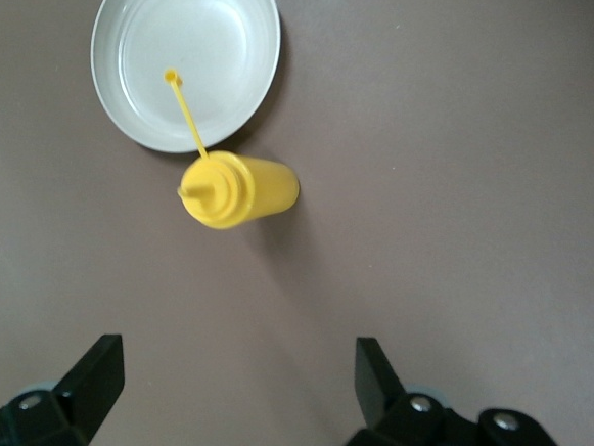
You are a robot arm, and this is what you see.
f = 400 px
The TCP must translate sideways to align with the yellow squeeze bottle, by 0.012 m left.
The lateral and vertical move bringing the gripper in line with the white plate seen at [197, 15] is 0.057 m left and 0.216 m up.
Ignoring sideways offset, the yellow squeeze bottle is ahead of the fingertips along the tool axis by 0.073 m.
Projected onto the approach axis, the distance from the fingertips to the white plate comes to 0.252 m.
